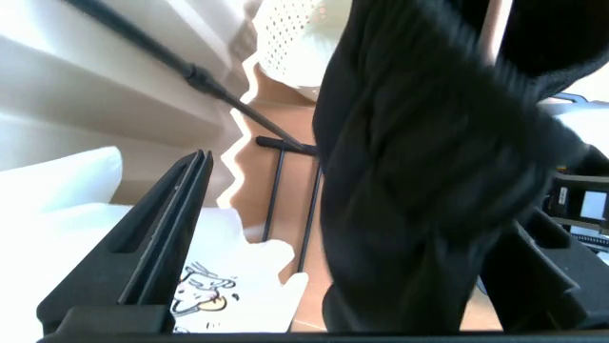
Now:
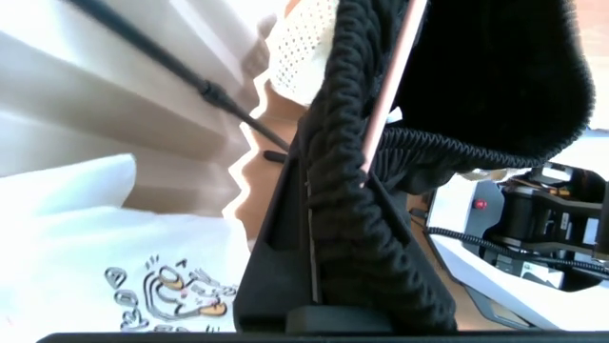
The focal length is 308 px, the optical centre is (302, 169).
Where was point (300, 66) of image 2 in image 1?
[289, 47]
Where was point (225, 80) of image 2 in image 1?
[212, 64]
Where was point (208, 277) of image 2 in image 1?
[206, 270]
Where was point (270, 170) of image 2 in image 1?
[263, 156]
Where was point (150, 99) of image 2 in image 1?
[134, 87]
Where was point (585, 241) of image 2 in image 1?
[583, 215]
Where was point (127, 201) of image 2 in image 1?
[114, 197]
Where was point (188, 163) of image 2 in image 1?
[179, 153]
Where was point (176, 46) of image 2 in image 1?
[158, 29]
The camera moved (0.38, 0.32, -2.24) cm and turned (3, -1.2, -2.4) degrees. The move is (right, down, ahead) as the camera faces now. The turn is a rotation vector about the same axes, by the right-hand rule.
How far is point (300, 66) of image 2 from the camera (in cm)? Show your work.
Match in image 1: (289, 47)
Lens distortion: small
Without the rotation = (289, 47) rotated by (-3, 1.2, 2.4) degrees = (300, 65)
Shift in y = 65 - 66 = -1 px, too small to triangulate
Depth by eye: about 115.6 cm
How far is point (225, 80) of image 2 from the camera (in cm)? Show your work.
Match in image 1: (212, 64)
Lens distortion: small
Without the rotation = (212, 64) rotated by (-3, 1.2, 2.4) degrees = (224, 79)
Shift in x = 224 - 225 = -1 px, too small to triangulate
Depth by eye: about 101.7 cm
